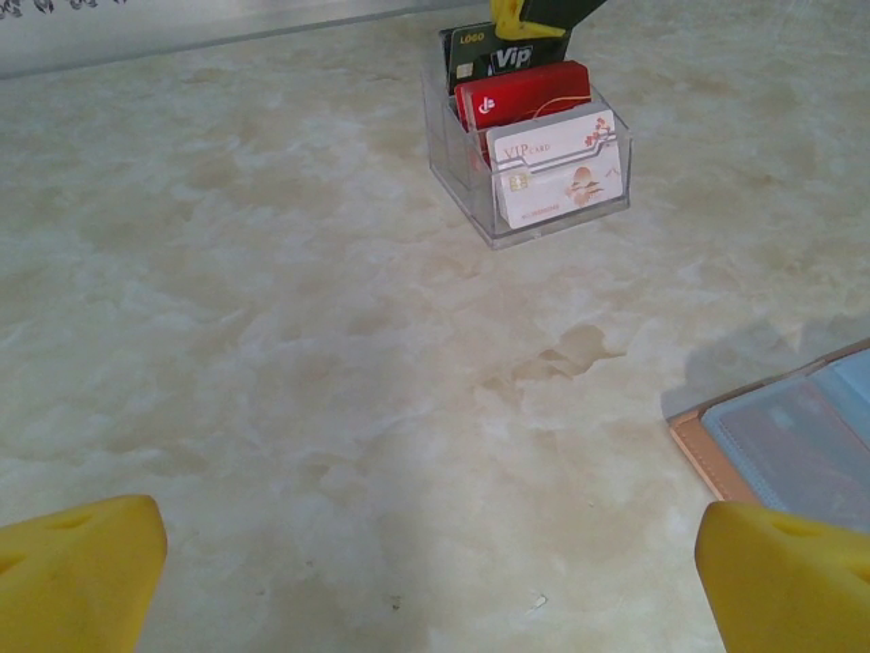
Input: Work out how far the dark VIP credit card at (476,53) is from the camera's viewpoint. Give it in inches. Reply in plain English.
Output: The depth of the dark VIP credit card at (476,53) is 13.1 inches.
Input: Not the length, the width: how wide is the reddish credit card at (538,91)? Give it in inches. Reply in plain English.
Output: The reddish credit card at (538,91) is approximately 1.1 inches in width.
